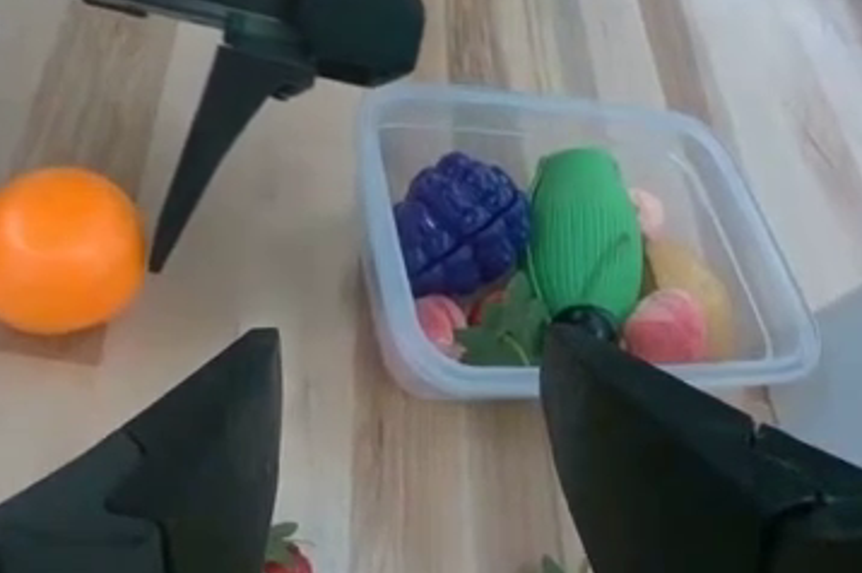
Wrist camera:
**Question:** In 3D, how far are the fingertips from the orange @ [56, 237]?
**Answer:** Right now, the orange @ [56, 237] is 0.149 metres from the gripper tips.

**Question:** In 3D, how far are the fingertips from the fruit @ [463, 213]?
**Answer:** Right now, the fruit @ [463, 213] is 0.175 metres from the gripper tips.

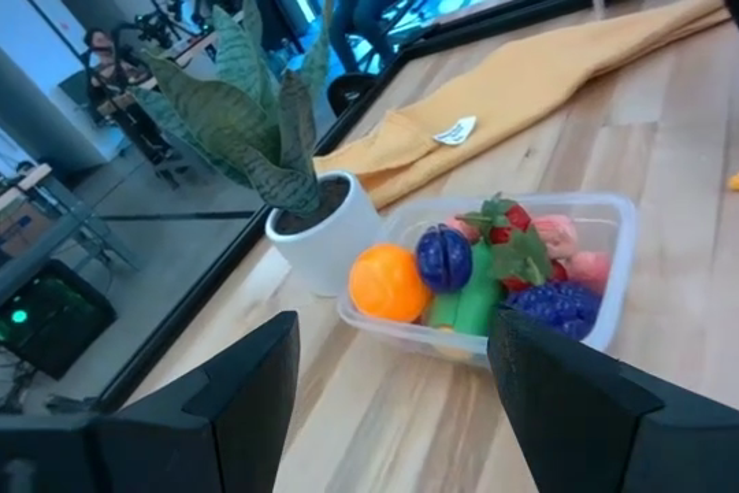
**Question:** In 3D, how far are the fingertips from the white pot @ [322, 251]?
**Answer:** Right now, the white pot @ [322, 251] is 0.265 metres from the gripper tips.

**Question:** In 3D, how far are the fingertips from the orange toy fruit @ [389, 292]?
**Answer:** Right now, the orange toy fruit @ [389, 292] is 0.172 metres from the gripper tips.

